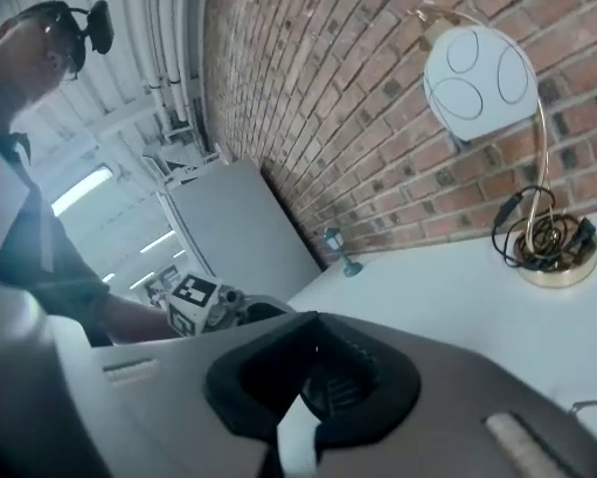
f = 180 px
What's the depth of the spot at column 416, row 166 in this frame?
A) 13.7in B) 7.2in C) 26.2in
A)
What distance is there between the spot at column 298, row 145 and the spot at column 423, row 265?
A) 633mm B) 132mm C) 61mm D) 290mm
A)
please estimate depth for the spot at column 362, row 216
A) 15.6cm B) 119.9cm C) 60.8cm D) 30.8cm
C)
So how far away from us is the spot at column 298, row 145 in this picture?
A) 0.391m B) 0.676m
B)
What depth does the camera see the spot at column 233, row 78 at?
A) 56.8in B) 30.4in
B)
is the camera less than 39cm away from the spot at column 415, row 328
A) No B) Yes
B)
